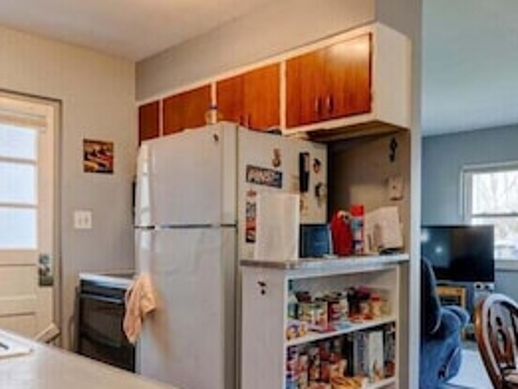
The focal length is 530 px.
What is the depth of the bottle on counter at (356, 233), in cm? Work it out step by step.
Opposite edges: (356, 204), (357, 255)
True span ≈ 26.7 cm
Span in pixels = √((357 − 356)² + (255 − 204)²) = 51 px
Distance = focal length × true span / span in pixels = 530 × 26.7 / 51 = 277.5 cm
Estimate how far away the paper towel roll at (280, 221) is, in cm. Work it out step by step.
Opposite edges: (278, 190), (276, 262)
True span ≈ 31.8 cm
Span in pixels = √((278 − 276)² + (262 − 190)²) = 72 px
Distance = focal length × true span / span in pixels = 530 × 31.8 / 72 = 234.1 cm
